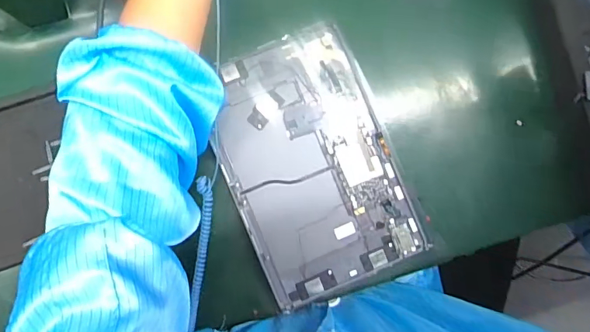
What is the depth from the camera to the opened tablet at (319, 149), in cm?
45.9
